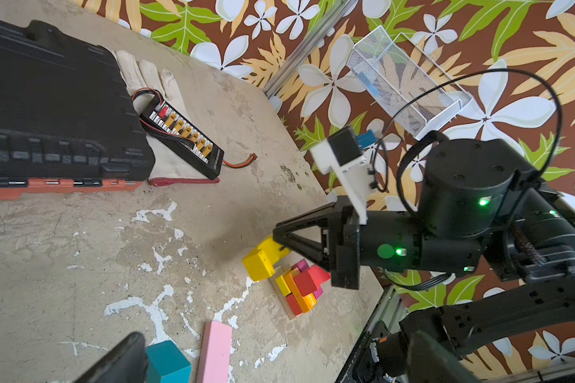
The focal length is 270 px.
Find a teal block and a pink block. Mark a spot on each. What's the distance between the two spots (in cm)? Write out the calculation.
Teal block: at (166, 378), depth ≈ 23.0 cm
Pink block: at (214, 356), depth ≈ 28.2 cm
Offset in the image plane ≈ 3.2 cm
Depth offset = 28.2 − 23.0 = 5.2 cm
Distance = √(offset in the image plane² + depth offset²) = √(3.2² + 5.2²) = 6.1 cm
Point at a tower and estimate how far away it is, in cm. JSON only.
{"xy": [299, 288], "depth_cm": 39.6}
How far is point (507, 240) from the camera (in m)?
0.23
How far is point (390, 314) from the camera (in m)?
0.67
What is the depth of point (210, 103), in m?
0.60
